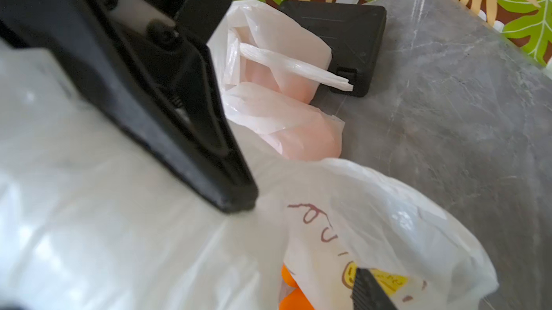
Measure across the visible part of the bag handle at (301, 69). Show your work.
True span ≈ 15.8 cm
Edges: (240, 49), (352, 86)
Apparent span = sqrt((352 - 240)^2 + (86 - 49)^2) = 118 px
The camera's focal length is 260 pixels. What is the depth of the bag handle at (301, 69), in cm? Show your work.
Depth = focal length * true span / apparent span = 260 * 15.8 / 118 = 34.8 cm
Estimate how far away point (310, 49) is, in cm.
39.7
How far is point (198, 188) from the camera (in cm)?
6.0
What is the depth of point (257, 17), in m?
0.35
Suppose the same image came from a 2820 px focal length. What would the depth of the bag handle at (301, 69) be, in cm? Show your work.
Depth = focal length * true span / apparent span = 2820 * 15.8 / 118 = 377.6 cm
